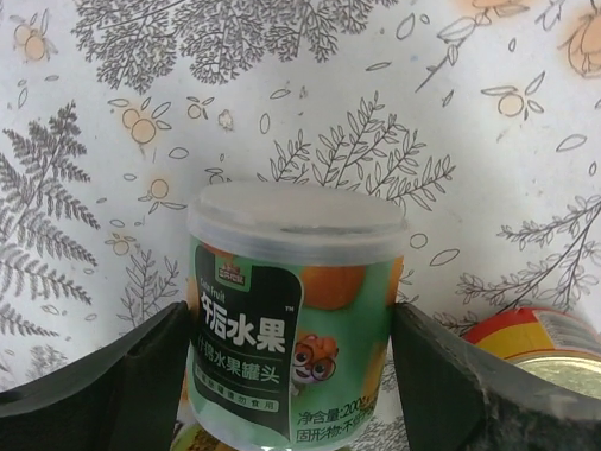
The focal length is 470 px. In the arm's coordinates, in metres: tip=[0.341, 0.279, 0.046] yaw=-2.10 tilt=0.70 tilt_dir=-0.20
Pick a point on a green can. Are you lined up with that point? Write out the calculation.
Green can: at (296, 265)
Spot straight below the gripper: (291, 316)
Error right in the picture ≈ 0.008 m
Error up in the picture ≈ 0.023 m
Picture right, in the arm's axes = (cos(yaw), sin(yaw)) = (cos(-2.10), sin(-2.10)) = (-0.505, -0.863)
Picture up, in the arm's axes = (-sin(yaw), cos(yaw)) = (0.863, -0.505)
Move = error right * picture right + error up * picture up = 0.008 * (-0.505, -0.863) + 0.023 * (0.863, -0.505) = (0.016, -0.019) m
Goal = tip + move = (0.341, 0.279) + (0.016, -0.019) = (0.357, 0.260) m
Length of the move = sqrt(0.016^2 + (-0.019)^2) = 0.025 m
Lined up (within 0.02 m)? 0.025 >= 0.02, so no
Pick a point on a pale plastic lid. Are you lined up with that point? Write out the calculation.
Pale plastic lid: at (291, 223)
Spot straight below the gripper: (291, 316)
Error right in the picture ≈ 0.006 m
Error up in the picture ≈ 0.033 m
Picture right, in the arm's axes = (cos(yaw), sin(yaw)) = (cos(-2.10), sin(-2.10)) = (-0.505, -0.863)
Picture up, in the arm's axes = (-sin(yaw), cos(yaw)) = (0.863, -0.505)
Move = error right * picture right + error up * picture up = 0.006 * (-0.505, -0.863) + 0.033 * (0.863, -0.505) = (0.025, -0.022) m
Goal = tip + move = (0.341, 0.279) + (0.025, -0.022) = (0.366, 0.257) m
Length of the move = sqrt(0.025^2 + (-0.022)^2) = 0.033 m
Lined up (within 0.02 m)? 0.033 >= 0.02, so no
